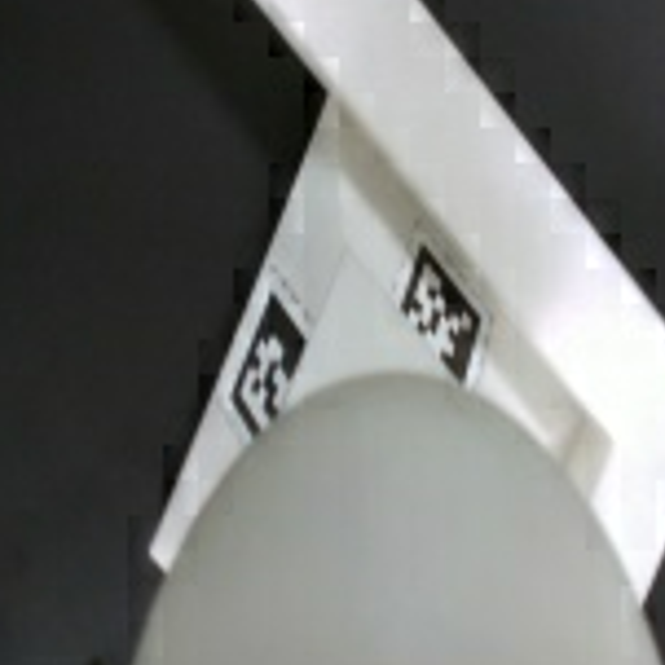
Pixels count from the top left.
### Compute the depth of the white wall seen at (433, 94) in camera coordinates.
163 mm

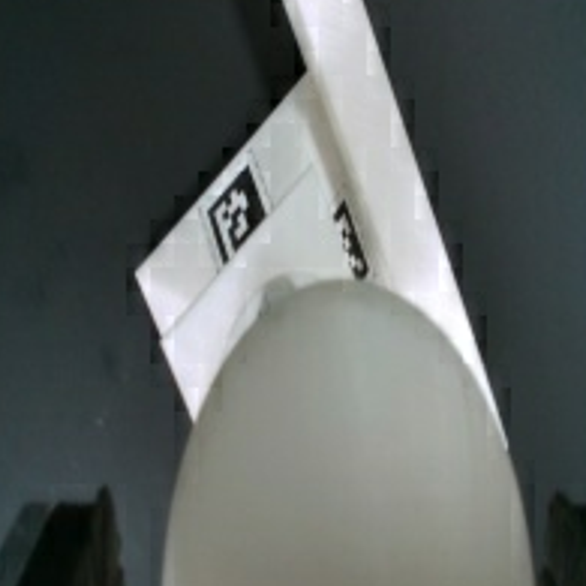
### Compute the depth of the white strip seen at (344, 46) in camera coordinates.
172 mm

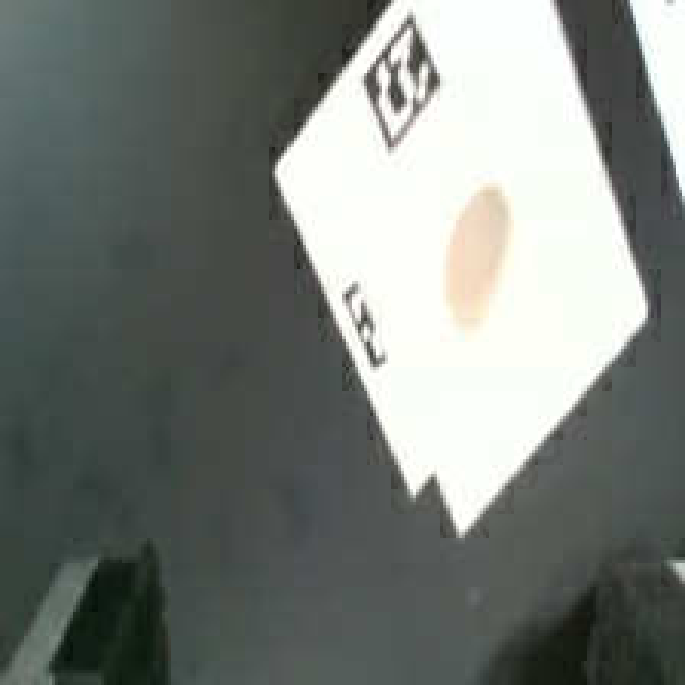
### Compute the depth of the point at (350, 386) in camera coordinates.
193 mm

